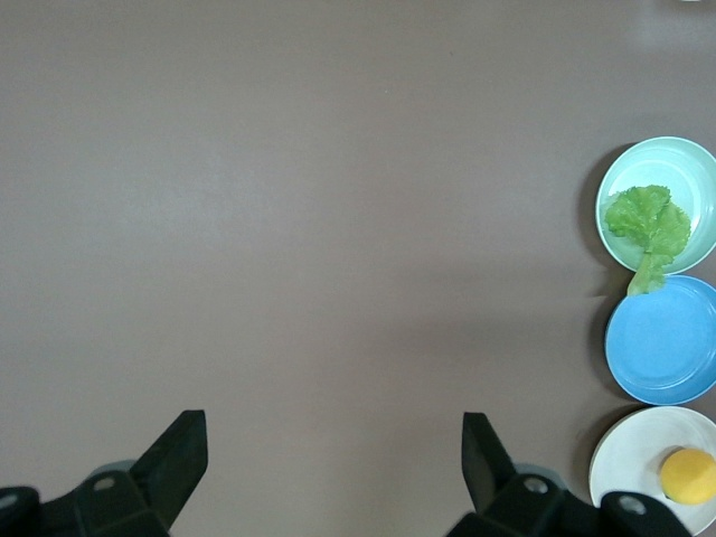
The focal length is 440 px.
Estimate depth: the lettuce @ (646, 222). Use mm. Roughly 624 millimetres.
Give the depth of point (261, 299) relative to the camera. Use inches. Depth: 24.8 inches.
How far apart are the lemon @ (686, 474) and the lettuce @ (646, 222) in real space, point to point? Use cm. My estimate is 38.0 centimetres.
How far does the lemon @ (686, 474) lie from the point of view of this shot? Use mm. The camera is 638 millimetres from the lemon @ (686, 474).
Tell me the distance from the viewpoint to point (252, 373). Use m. It's about 0.640 metres away.
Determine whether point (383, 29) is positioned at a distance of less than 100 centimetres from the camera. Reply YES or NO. YES
